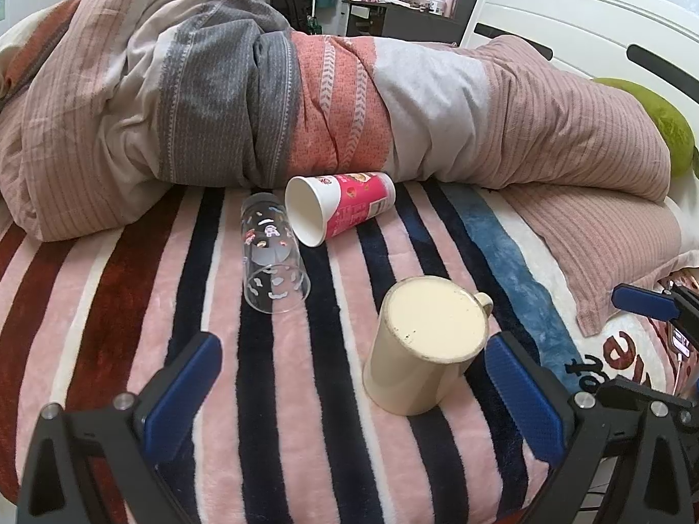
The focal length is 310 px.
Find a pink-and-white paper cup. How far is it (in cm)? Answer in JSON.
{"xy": [323, 207], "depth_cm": 32.1}
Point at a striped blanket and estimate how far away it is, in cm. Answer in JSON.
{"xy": [288, 465], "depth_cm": 18.9}
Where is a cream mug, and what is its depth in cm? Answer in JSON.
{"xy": [433, 326], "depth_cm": 20.4}
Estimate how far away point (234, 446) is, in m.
0.19
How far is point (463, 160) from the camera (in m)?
0.41
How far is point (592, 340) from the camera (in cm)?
29.1
